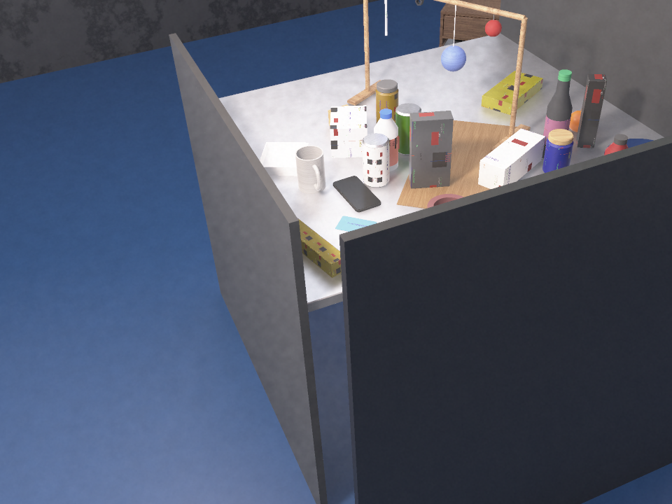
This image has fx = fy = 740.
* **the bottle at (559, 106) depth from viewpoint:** 5.9 feet
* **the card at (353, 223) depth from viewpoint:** 5.7 feet
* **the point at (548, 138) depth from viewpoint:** 5.9 feet
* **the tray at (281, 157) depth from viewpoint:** 6.4 feet
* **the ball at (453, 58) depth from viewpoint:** 6.3 feet
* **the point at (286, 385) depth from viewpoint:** 6.3 feet
